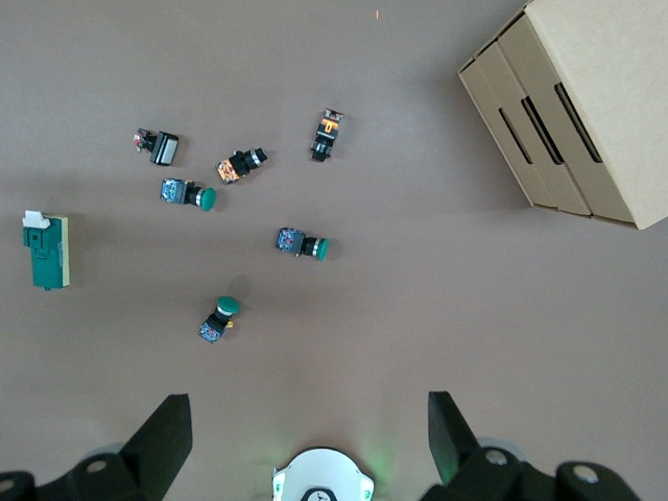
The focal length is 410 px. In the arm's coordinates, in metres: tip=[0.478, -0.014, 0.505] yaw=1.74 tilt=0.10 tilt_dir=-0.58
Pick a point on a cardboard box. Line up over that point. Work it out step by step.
Cardboard box: pixel (571, 75)
Going straight down, the gripper lands at: (348, 229)
Gap right in the picture ≈ 0.216 m
Gap up in the picture ≈ 0.178 m
Picture right, in the arm's axes = (cos(yaw), sin(yaw)) = (cos(1.74), sin(1.74)) = (-0.168, 0.986)
Picture up, in the arm's axes = (-sin(yaw), cos(yaw)) = (-0.986, -0.168)
Move = gap right × picture right + gap up × picture up = 0.216 × (-0.168, 0.986) + 0.178 × (-0.986, -0.168) = (-0.212, 0.183) m
Goal = tip + move = (0.478, -0.014) + (-0.212, 0.183) = (0.266, 0.169) m
Distance to move = √((-0.212)² + 0.183²) = 0.280 m
Lined up before moving (within 0.02 m)? 0.280 ≥ 0.02, so no
